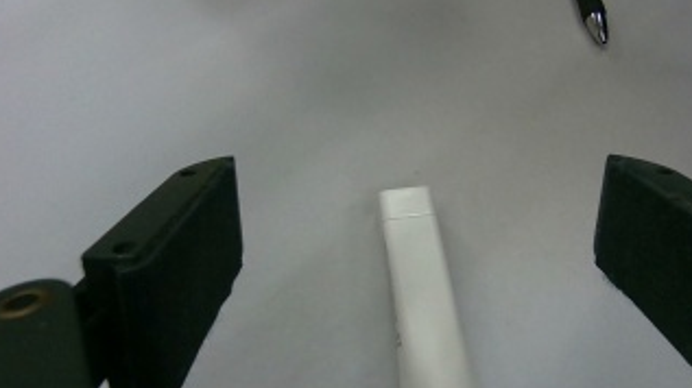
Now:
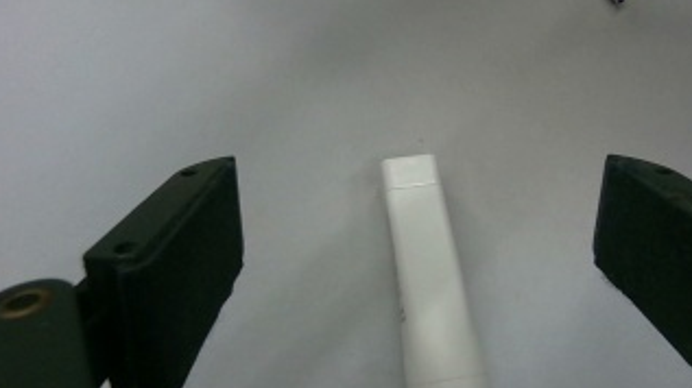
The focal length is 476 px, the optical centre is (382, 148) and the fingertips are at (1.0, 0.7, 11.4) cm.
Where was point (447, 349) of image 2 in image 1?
[441, 371]
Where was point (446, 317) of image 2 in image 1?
[440, 340]
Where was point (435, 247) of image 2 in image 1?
[430, 274]
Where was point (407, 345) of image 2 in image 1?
[402, 368]
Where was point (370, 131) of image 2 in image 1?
[367, 164]
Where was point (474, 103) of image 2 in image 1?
[467, 138]
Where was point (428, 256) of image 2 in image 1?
[424, 282]
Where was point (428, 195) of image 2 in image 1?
[424, 225]
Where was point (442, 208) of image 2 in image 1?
[436, 237]
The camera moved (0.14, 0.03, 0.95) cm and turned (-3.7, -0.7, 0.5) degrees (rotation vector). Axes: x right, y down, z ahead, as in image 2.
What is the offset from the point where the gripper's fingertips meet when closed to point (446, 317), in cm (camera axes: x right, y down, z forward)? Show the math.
Match in image 1: (440, 340)
Lens distortion: small, but there's too little parallax to triangulate reliably
Estimated depth ~ 13.7 cm
Right of the camera = (x - centre x) * depth / focal length = (446 - 382) * 13.7 / 476 = 1.8 cm
Down from the camera = (y - centre y) * depth / focal length = (317 - 148) * 13.7 / 476 = 4.9 cm
Offset = (right, down, depth) - fingertips = (1.8, 4.9, 13.7) - (1.0, 0.7, 11.4) = (0.8, 4.2, 2.3) cm
Is that point where the fingertips would close? no
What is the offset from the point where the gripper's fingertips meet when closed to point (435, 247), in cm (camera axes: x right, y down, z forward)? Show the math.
Match in image 1: (430, 274)
Lens distortion: small
With the camera's turn undone = (430, 274) rotated by (3.7, 0.7, -0.5) degrees = (436, 241)
Disparity in y = 241 - 247 = -6 px, too small to triangulate
Estimated depth ~ 14.7 cm
Right of the camera = (x - centre x) * depth / focal length = (435 - 382) * 14.7 / 476 = 1.6 cm
Down from the camera = (y - centre y) * depth / focal length = (247 - 148) * 14.7 / 476 = 3.1 cm
Offset = (right, down, depth) - fingertips = (1.6, 3.1, 14.7) - (1.0, 0.7, 11.4) = (0.6, 2.4, 3.3) cm
Is that point where the fingertips would close? no
